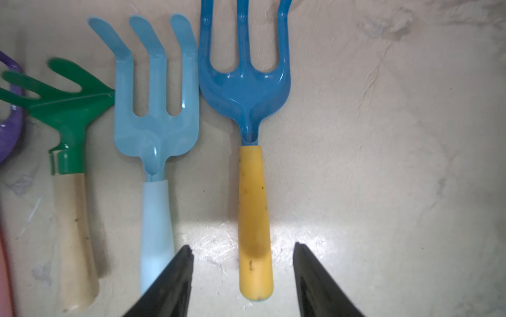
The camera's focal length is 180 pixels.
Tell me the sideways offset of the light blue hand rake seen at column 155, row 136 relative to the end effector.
0.069 m left

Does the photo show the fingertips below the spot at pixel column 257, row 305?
no

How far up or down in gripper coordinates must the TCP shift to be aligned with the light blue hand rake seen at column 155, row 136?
0.038 m up

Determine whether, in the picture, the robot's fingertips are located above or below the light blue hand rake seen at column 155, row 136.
below

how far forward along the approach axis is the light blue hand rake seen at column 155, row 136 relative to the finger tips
0.063 m

